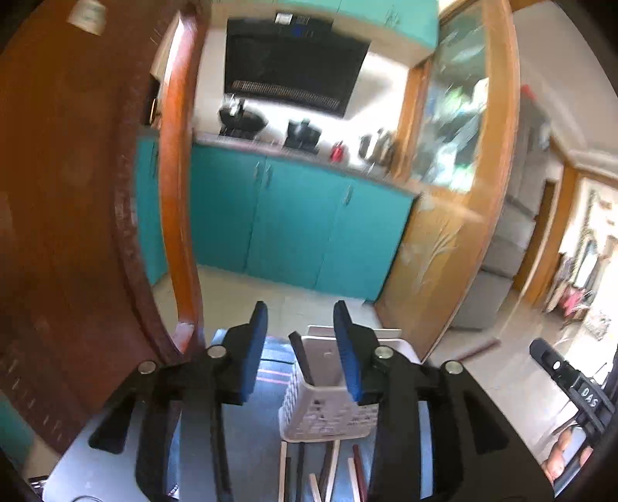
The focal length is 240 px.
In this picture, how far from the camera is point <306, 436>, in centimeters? About 21.9 cm.
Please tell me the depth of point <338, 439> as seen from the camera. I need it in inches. It's 9.1 in away.
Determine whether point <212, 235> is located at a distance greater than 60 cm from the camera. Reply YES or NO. YES
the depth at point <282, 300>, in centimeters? Its depth is about 130.3 cm.
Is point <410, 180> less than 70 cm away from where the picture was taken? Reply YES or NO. NO
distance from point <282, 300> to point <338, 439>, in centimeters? Best guess: 108.2 cm.
